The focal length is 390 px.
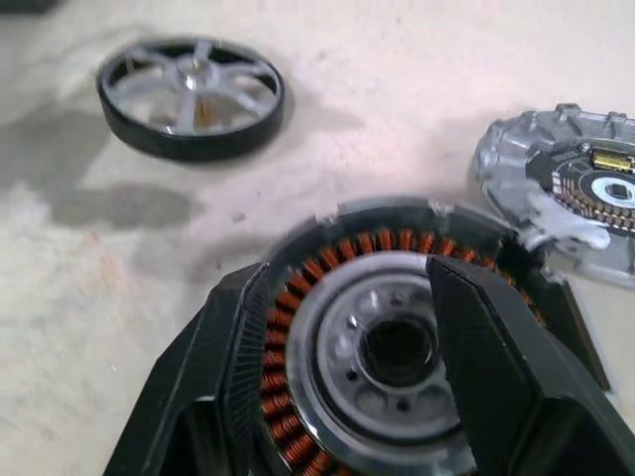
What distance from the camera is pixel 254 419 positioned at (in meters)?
0.083

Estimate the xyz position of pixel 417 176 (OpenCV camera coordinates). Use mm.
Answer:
(39, -23, 146)

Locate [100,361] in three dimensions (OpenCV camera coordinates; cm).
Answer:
(-6.2, 3.7, 11.4)

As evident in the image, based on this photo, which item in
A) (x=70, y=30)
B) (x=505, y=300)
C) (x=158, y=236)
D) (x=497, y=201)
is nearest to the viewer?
(x=505, y=300)

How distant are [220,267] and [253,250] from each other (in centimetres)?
1.2

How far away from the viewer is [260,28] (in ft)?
0.708

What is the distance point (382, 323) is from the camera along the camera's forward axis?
93mm

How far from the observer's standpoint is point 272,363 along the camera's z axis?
0.298 feet

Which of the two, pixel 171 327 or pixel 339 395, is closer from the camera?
pixel 339 395

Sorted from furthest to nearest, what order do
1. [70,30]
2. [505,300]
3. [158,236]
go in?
[70,30] → [158,236] → [505,300]

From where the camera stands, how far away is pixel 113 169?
162 mm

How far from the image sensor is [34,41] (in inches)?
8.65

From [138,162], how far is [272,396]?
12.1cm

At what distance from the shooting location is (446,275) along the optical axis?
3.72 inches

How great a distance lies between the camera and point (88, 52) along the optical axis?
0.209 meters

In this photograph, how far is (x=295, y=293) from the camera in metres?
0.103

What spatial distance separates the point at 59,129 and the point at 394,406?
0.603 ft

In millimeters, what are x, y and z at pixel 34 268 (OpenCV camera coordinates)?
(-97, 11, 135)

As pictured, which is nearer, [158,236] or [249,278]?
[249,278]

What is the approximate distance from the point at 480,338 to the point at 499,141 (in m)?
0.076

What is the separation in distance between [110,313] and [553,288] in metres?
0.124

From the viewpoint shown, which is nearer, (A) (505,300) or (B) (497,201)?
(A) (505,300)
